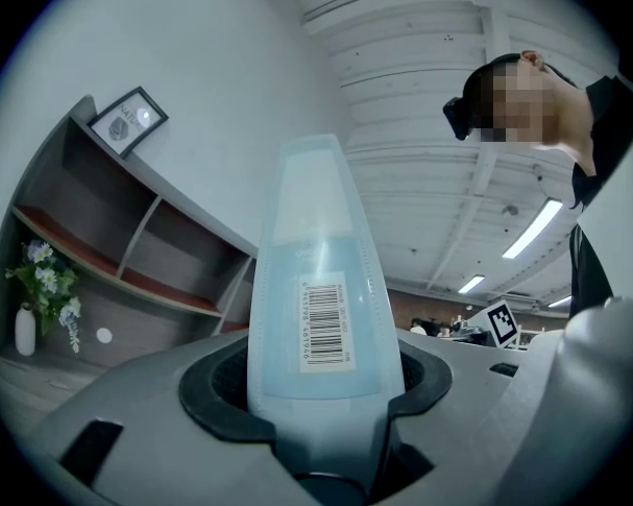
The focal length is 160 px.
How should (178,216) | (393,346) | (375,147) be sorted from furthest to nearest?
(375,147) → (178,216) → (393,346)

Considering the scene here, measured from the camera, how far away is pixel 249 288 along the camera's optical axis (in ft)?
2.159

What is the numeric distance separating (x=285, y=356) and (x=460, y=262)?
3.889m

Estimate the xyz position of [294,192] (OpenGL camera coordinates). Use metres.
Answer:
(-0.016, 0.046, -0.114)

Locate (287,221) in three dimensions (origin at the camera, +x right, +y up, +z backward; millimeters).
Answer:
(-20, 22, -107)

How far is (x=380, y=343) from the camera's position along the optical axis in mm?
71

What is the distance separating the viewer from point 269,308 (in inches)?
3.38

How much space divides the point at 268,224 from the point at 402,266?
439.7 centimetres

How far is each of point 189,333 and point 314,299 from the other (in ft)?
2.076

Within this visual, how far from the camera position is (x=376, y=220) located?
265.5 centimetres

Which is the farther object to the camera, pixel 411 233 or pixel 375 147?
pixel 411 233

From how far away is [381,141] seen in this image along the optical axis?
4.563 ft

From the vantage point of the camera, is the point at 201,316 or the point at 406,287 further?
the point at 406,287

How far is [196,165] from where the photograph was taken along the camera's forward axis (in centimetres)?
39.6

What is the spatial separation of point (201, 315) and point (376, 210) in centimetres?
256.2

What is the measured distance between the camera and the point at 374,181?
1.920m

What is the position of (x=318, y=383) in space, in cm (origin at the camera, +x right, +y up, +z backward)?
(0.1, -6.4, -6.5)

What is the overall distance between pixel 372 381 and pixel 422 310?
5.386 m

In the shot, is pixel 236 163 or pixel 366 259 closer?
pixel 366 259

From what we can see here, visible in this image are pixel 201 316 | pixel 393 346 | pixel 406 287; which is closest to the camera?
pixel 393 346

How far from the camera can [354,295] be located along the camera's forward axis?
0.083m

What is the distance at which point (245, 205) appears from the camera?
23.00 inches

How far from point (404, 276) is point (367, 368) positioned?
5.066 meters
